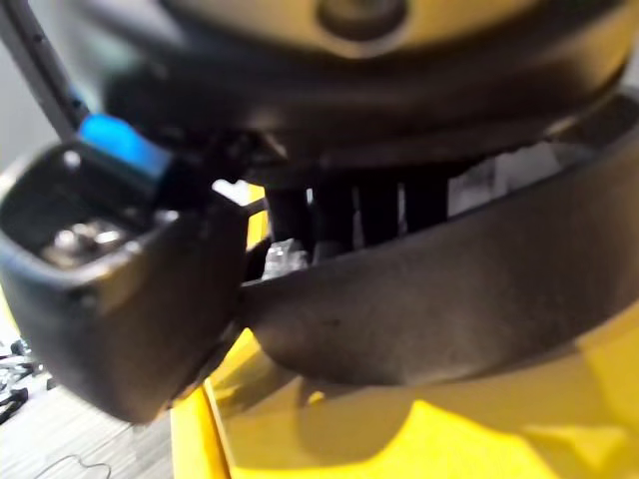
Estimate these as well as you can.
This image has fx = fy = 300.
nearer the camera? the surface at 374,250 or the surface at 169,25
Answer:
the surface at 169,25
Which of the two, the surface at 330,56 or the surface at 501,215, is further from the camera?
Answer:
the surface at 501,215
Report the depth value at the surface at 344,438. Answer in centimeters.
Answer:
9.1 cm
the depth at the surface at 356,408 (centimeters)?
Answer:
10.9 cm
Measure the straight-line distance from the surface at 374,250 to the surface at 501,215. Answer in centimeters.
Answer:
3.5 cm
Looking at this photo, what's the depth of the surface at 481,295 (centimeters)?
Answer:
9.8 cm
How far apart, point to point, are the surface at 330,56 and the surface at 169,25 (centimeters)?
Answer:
2.6 cm
